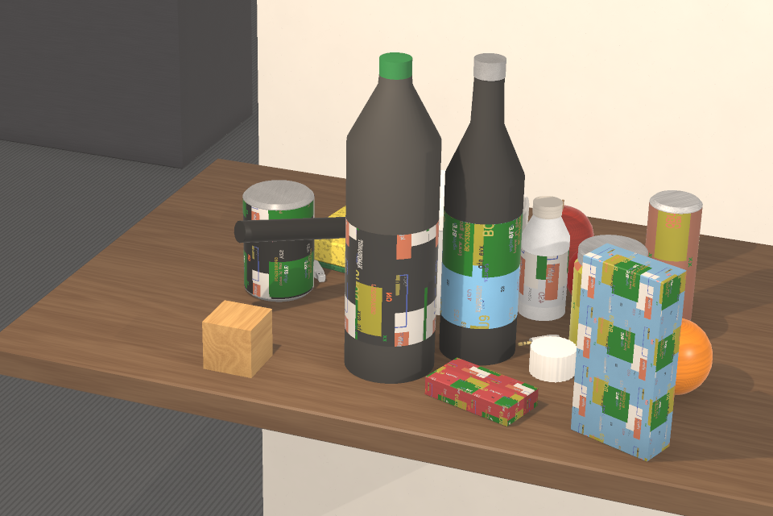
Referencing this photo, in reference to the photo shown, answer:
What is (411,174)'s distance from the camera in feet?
5.241

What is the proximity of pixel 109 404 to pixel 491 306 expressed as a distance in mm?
1853

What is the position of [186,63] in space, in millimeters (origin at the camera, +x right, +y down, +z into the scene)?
(-504, -490, 4446)

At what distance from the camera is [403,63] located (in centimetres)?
158.2

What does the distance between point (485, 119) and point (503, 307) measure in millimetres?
188

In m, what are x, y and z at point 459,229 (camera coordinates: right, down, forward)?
(0.069, -0.027, 1.669)

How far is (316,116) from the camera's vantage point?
7.569ft

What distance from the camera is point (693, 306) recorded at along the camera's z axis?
6.063 ft

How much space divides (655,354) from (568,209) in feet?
1.370

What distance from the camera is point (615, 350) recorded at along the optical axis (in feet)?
5.074

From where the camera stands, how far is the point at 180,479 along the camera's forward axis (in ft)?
10.423

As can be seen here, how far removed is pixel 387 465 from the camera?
8.153 feet

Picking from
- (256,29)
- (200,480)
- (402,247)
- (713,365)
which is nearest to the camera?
(402,247)

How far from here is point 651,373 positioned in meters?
1.527

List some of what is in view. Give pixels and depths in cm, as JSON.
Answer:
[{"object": "plug", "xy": [319, 272], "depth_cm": 188.8}, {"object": "box", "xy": [627, 350], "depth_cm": 153.7}]

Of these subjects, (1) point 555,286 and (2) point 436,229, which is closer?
(2) point 436,229

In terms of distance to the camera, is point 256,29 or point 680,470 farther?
point 256,29

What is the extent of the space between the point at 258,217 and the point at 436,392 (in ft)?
0.931
